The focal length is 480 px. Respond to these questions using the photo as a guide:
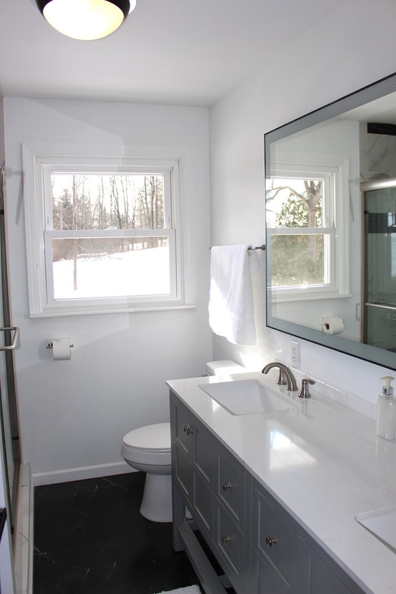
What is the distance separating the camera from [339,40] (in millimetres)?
1795

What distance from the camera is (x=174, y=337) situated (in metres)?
3.23

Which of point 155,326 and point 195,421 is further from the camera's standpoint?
point 155,326

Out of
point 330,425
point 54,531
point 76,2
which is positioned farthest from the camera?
point 54,531

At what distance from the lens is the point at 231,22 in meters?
1.92

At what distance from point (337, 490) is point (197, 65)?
6.62 ft

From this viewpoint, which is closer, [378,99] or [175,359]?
[378,99]

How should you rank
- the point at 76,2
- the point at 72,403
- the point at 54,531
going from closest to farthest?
the point at 76,2
the point at 54,531
the point at 72,403

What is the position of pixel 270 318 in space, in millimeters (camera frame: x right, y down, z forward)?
(357, 109, 2393)

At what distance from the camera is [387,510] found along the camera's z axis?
1156mm

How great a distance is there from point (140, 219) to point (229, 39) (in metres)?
1.34

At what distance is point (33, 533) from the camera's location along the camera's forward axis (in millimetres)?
2516

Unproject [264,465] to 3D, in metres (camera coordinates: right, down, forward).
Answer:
(0.19, 0.49, 1.41)

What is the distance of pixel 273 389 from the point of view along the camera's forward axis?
2.12m

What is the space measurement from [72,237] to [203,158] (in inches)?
39.2

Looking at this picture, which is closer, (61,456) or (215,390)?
(215,390)

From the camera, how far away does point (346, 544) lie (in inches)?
40.8

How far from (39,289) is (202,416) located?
155 centimetres

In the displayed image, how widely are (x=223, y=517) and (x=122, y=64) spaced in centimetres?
205

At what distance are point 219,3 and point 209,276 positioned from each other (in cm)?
176

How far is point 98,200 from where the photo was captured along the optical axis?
308 centimetres

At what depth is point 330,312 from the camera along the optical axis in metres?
1.87

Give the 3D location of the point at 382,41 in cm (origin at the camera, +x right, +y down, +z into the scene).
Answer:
(60, -83, 157)
